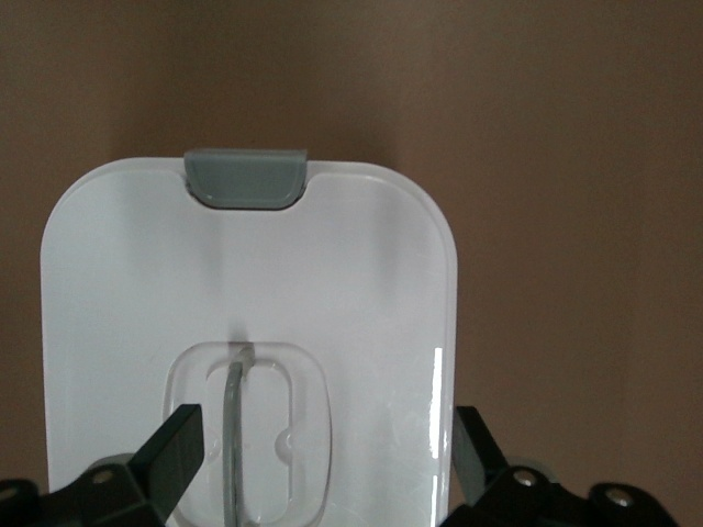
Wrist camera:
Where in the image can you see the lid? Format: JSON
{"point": [328, 265]}

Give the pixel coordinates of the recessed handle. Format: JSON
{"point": [237, 438]}

